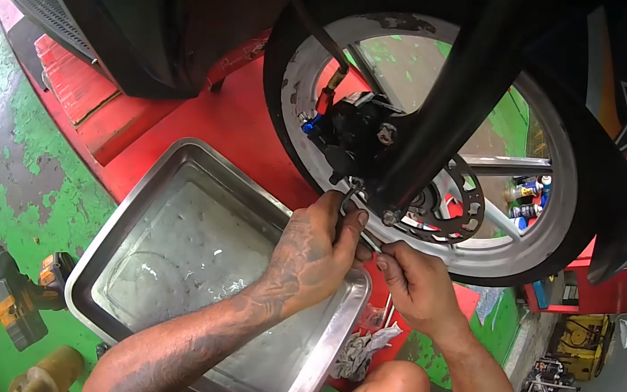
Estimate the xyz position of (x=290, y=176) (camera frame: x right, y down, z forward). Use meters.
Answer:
(-0.043, -0.036, 0.520)

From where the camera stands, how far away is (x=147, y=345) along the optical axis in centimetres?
19.0

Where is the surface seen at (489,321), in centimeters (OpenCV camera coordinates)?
(88.0, 58.6, 103.3)

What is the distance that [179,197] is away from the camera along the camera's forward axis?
0.411 m

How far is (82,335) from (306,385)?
518 millimetres

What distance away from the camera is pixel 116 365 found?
0.169 m

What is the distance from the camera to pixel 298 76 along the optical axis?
29.5 cm

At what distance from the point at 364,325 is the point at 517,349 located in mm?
1468

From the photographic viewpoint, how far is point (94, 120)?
0.236 metres

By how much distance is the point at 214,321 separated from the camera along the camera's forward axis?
0.207 meters

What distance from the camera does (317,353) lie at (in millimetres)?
451

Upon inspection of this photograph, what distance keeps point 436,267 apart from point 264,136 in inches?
14.81

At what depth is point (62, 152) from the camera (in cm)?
44.2

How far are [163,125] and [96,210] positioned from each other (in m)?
0.268

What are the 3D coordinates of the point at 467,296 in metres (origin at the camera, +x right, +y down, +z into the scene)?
(0.396, 0.244, 0.579)

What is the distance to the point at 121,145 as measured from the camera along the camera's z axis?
0.260 metres
